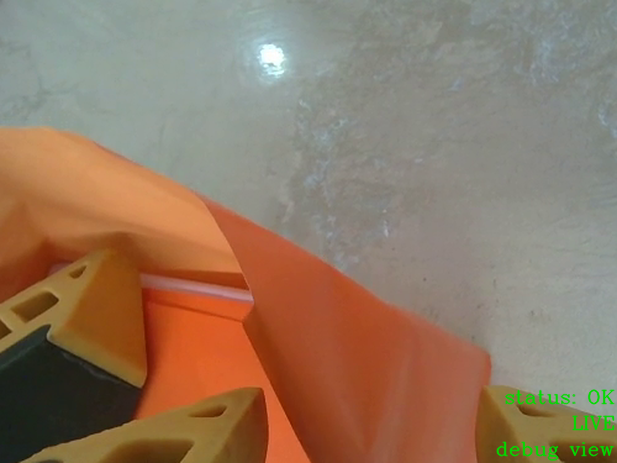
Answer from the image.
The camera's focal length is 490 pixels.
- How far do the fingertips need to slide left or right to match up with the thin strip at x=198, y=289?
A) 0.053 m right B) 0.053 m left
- B
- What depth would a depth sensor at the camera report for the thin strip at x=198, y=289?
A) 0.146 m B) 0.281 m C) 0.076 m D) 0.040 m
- A
